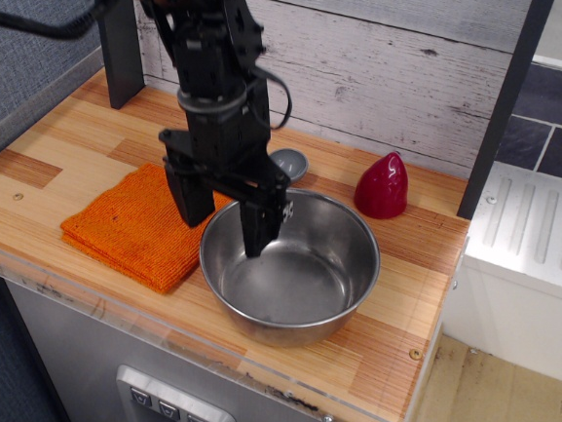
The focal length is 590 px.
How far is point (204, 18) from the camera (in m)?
0.330
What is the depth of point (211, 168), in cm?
35.7
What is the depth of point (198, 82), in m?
0.323
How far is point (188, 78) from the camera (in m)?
0.324
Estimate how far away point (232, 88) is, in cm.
33.0
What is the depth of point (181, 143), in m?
0.380
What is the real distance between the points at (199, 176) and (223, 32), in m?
0.105
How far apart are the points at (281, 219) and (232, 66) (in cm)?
9.4
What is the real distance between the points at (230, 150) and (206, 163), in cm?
2.0
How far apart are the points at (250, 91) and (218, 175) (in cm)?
6.3
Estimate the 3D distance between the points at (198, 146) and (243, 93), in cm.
4.6
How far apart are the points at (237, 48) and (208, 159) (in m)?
0.075
